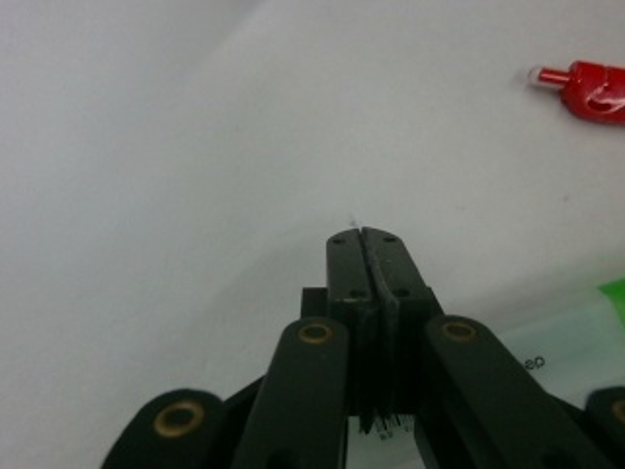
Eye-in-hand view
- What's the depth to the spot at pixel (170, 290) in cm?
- The estimated depth of the spot at pixel (170, 290) from the camera is 12.7 cm.
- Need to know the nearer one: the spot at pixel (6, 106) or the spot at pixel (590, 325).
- Looking at the spot at pixel (6, 106) and the spot at pixel (590, 325), the camera sits closer to the spot at pixel (590, 325).
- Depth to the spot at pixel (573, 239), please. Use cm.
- The distance from the camera to the spot at pixel (573, 239) is 12.2 cm.
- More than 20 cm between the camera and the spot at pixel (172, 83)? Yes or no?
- No.
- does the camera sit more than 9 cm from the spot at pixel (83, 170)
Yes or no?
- Yes.
